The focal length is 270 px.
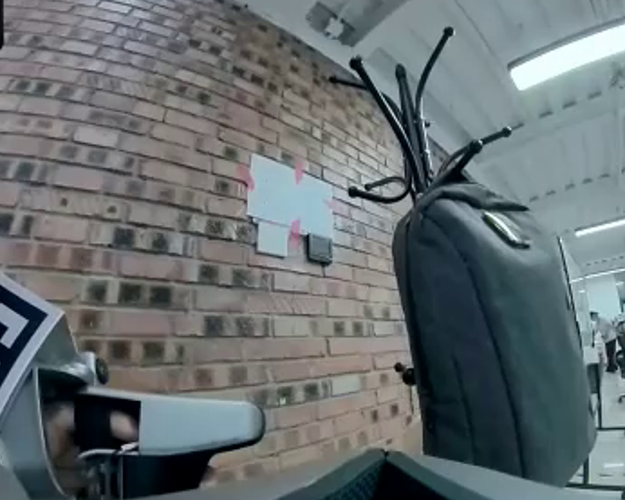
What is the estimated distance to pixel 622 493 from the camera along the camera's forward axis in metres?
0.52

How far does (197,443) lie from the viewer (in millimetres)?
128

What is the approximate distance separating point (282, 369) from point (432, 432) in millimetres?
534

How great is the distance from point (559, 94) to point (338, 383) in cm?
271.9

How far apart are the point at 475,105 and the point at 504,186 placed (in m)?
1.37

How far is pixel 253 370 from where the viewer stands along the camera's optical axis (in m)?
0.64

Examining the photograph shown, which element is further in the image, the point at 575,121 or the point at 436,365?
the point at 575,121

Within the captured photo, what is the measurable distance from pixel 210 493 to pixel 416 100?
676 millimetres

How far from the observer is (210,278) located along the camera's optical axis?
26.87 inches

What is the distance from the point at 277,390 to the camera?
0.65 m

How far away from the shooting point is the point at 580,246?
2.96 metres

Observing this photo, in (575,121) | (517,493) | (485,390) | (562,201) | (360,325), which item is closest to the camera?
(517,493)

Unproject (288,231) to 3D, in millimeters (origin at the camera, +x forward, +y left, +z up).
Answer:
(853, 73, 54)

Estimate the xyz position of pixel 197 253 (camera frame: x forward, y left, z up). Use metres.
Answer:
(0.690, 0.281, -0.002)

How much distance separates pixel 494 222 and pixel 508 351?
173mm

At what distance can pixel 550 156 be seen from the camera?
222.7 centimetres

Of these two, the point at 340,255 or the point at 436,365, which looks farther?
the point at 340,255

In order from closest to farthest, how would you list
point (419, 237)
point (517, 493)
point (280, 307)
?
point (517, 493)
point (419, 237)
point (280, 307)

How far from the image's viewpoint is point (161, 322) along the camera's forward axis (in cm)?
58.8

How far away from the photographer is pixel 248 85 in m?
0.97

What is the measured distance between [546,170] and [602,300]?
2.44 m

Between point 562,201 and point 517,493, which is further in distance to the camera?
point 562,201

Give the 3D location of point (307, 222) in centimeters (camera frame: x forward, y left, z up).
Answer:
(90.7, 1.5, 8.7)
